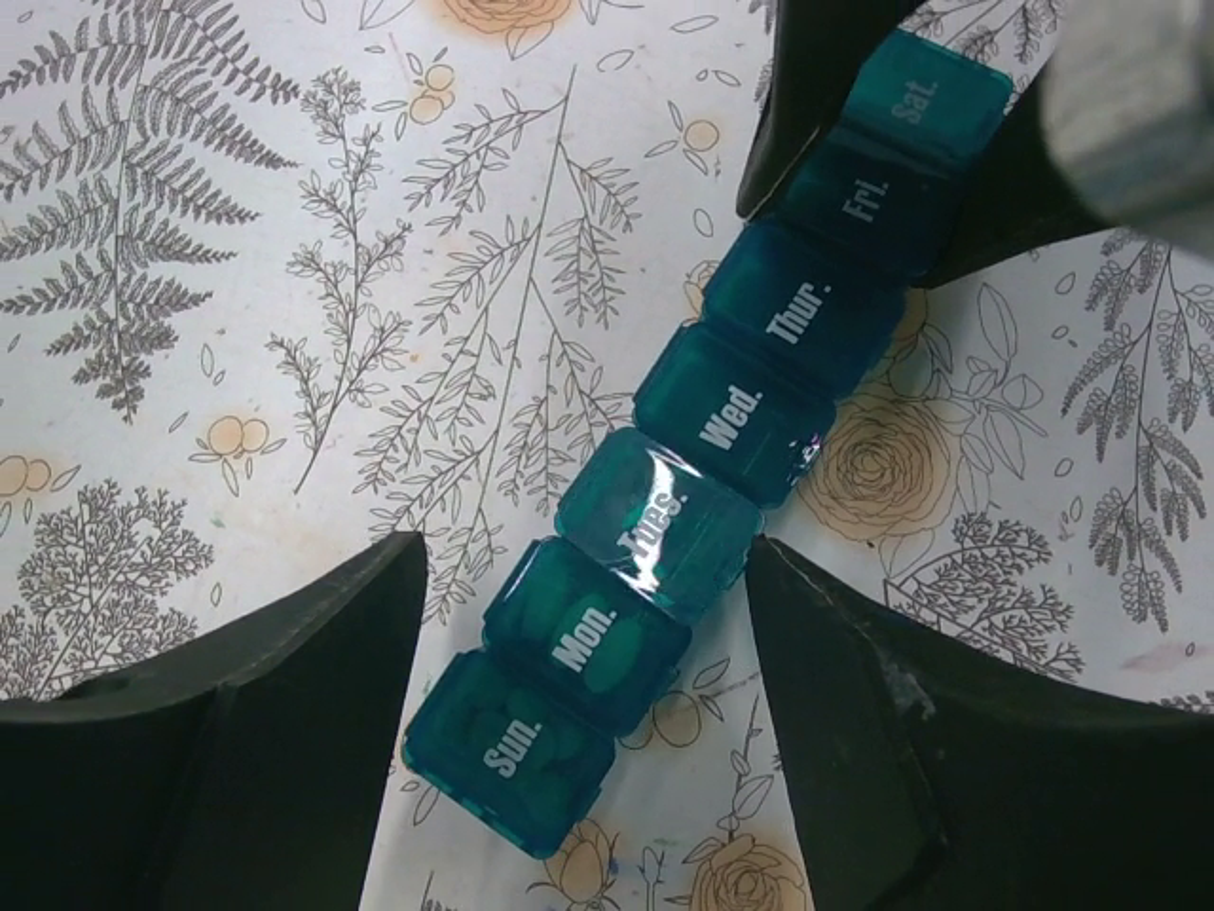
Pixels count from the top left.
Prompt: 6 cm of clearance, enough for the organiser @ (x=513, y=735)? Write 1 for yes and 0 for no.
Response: 1

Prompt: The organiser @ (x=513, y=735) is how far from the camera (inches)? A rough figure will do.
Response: 6 in

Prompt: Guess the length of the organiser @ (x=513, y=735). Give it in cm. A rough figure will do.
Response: 20 cm

